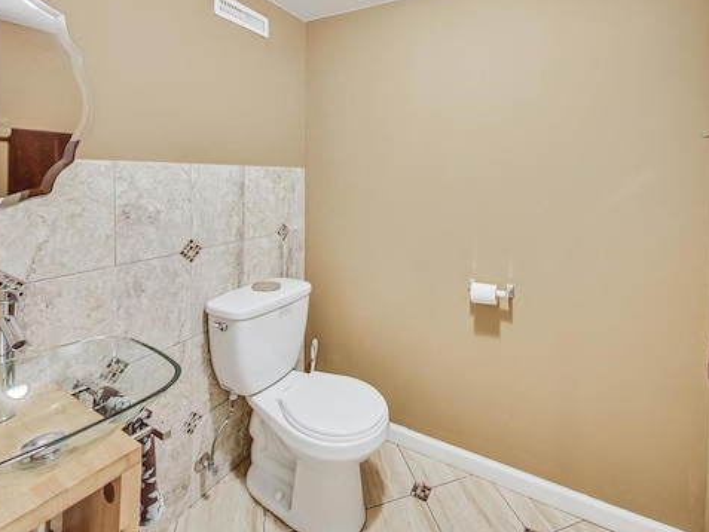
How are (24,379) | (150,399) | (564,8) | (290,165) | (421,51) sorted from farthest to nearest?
(290,165), (421,51), (564,8), (24,379), (150,399)

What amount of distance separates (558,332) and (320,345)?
120 cm

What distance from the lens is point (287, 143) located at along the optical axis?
206 cm

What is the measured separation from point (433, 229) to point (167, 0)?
131cm

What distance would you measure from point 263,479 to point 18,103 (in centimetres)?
155

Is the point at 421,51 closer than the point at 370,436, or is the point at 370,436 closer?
the point at 370,436

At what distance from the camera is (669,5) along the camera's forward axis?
50.2 inches

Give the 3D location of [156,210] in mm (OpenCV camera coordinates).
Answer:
(-677, -195, 1472)

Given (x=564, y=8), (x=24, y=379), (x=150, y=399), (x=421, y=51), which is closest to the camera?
(x=150, y=399)

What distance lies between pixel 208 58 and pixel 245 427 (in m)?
1.59

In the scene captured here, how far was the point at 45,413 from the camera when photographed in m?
1.08

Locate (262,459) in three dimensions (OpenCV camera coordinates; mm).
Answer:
(-384, 822, 1806)

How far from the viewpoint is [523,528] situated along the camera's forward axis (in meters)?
1.56

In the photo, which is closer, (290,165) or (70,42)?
(70,42)

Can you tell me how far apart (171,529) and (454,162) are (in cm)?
181

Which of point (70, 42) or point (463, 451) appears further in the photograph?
point (463, 451)

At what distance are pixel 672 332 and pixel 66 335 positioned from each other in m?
1.95

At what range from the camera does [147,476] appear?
122 cm

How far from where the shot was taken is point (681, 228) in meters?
1.32

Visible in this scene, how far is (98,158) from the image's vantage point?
4.33 feet

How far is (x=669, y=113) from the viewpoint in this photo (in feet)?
4.28

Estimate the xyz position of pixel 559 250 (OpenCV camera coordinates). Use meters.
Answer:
(0.80, -0.06, 1.55)

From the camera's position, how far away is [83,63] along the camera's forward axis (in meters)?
1.27
